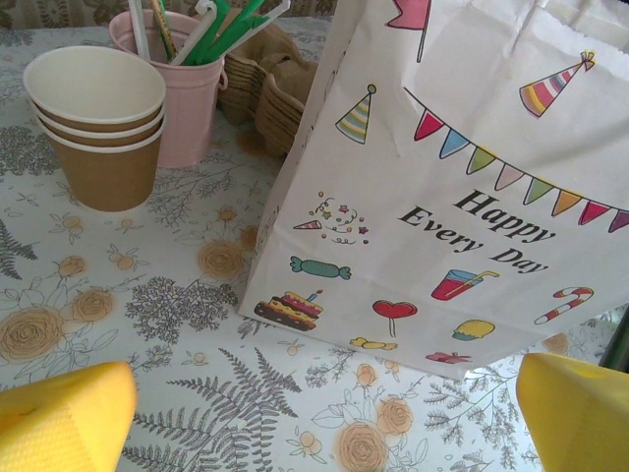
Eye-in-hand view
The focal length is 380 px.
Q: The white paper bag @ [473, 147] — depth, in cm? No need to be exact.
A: Around 17 centimetres.
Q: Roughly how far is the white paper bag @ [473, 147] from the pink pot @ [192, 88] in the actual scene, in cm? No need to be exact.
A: Around 26 centimetres.
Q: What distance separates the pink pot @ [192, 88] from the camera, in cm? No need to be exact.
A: Around 33 centimetres.
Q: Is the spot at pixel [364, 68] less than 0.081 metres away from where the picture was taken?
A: No.
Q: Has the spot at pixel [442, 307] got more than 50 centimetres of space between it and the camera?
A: No.
